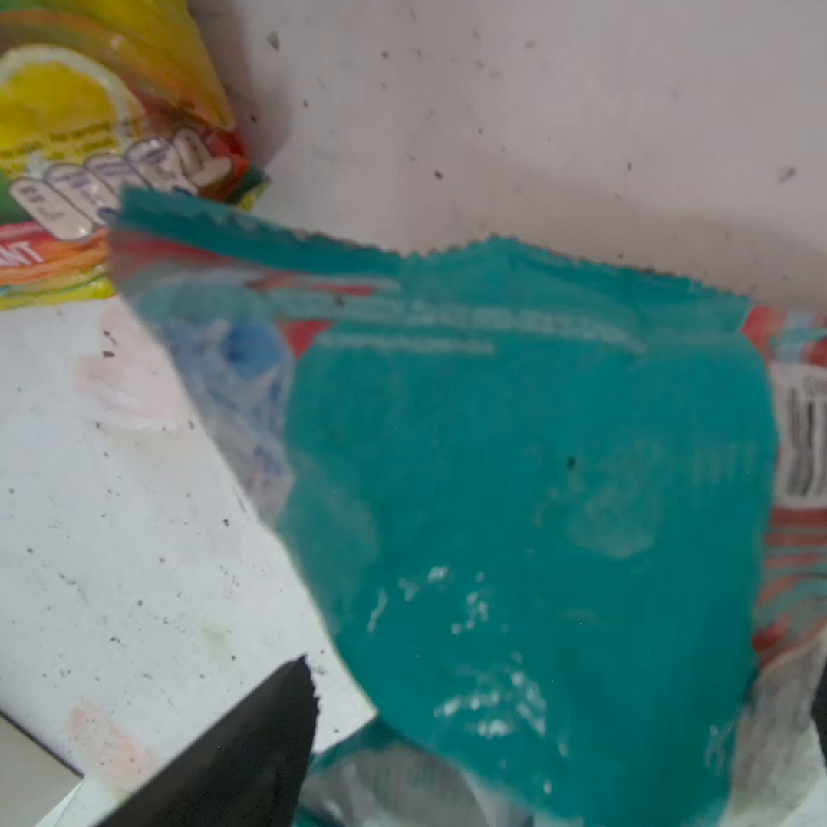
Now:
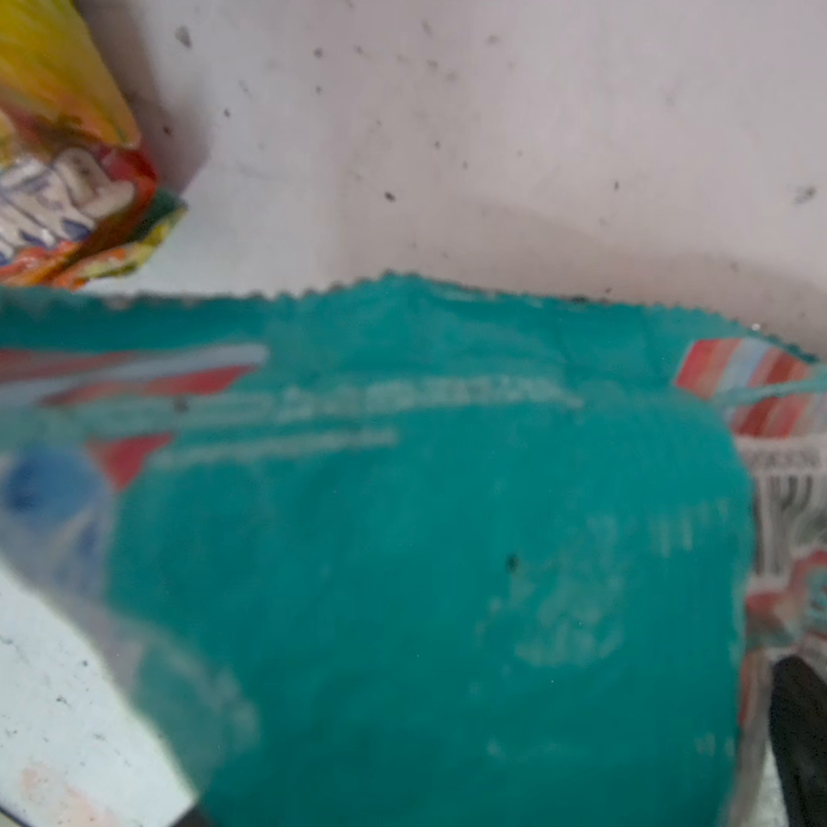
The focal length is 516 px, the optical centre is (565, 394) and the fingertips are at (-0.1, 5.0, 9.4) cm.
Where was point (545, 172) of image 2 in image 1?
[570, 155]
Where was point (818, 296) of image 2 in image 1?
[799, 261]
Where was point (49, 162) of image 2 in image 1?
[169, 138]
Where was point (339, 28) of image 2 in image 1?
[402, 34]
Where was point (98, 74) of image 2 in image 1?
[207, 69]
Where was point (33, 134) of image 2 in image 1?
[159, 116]
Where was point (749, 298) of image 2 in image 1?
[741, 263]
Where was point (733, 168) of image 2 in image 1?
[726, 152]
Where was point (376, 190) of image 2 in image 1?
[427, 169]
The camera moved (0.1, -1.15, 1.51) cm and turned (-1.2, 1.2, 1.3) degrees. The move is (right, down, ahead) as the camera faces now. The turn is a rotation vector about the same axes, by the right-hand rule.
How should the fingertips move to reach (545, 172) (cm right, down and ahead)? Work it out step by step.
Match in image 1: (570, 155)
Lens distortion: small, but non-square pixels can throw off triangulation
Estimated depth ≈ 8.2 cm
Right of the camera ≈ -0.3 cm
Down from the camera ≈ -3.3 cm
Offset = (right, down, depth) - fingertips = (-0.3, -3.3, 8.2) - (-0.1, 5.0, 9.4) = (-0.2, -8.3, -1.2) cm
Between the fingers? no
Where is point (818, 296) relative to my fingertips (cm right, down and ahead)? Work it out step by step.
Match in image 1: (799, 261)
Lens distortion: small, but non-square pixels can throw off triangulation
Estimated depth ≈ 8.1 cm
Right of the camera = (x - centre x) * depth / focal length = (818 - 565) * 8.1 / 516 = 4.0 cm
Down from the camera = (y - centre y) * depth / focal length = (296 - 394) * 8.1 / 516 = -1.5 cm
Offset = (right, down, depth) - fingertips = (4.0, -1.5, 8.1) - (-0.1, 5.0, 9.4) = (4.1, -6.5, -1.3) cm
Between the fingers? no
